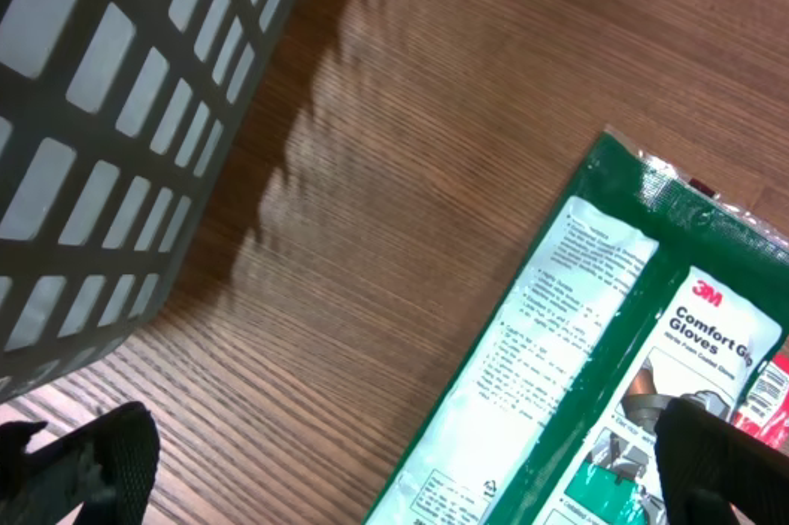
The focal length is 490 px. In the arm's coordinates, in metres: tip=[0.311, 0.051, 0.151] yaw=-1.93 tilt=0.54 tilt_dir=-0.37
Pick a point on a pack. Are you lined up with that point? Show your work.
Pack: pixel (645, 313)
Spot straight below the gripper: (407, 348)
Offset right in the image ≈ 0.120 m
Offset up in the image ≈ 0.019 m
Image right, in the arm's axes = (cos(yaw), sin(yaw)) = (cos(-1.93), sin(-1.93)) = (-0.352, -0.936)
Image up, in the arm's axes = (-sin(yaw), cos(yaw)) = (0.936, -0.352)
Move = offset right · image right + offset up · image up = 0.120 · (-0.352, -0.936) + 0.019 · (0.936, -0.352) = (-0.024, -0.119) m
Goal = tip + move = (0.311, 0.051) + (-0.024, -0.119) = (0.287, -0.068) m
Distance to move = √((-0.024)² + (-0.119)²) = 0.121 m
Lined up (within 0.02 m)? 0.121 ≥ 0.02, so no
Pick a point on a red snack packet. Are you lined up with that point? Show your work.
Red snack packet: pixel (771, 412)
Spot straight below the gripper: (407, 348)
Offset right in the image ≈ 0.190 m
Offset up in the image ≈ -0.031 m
Image right, in the arm's axes = (cos(yaw), sin(yaw)) = (cos(-1.93), sin(-1.93)) = (-0.352, -0.936)
Image up, in the arm's axes = (-sin(yaw), cos(yaw)) = (0.936, -0.352)
Move = offset right · image right + offset up · image up = 0.190 · (-0.352, -0.936) + (-0.031) · (0.936, -0.352) = (-0.096, -0.167) m
Goal = tip + move = (0.311, 0.051) + (-0.096, -0.167) = (0.215, -0.116) m
Distance to move = √((-0.096)² + (-0.167)²) = 0.193 m
Lined up (within 0.02 m)? 0.193 ≥ 0.02, so no
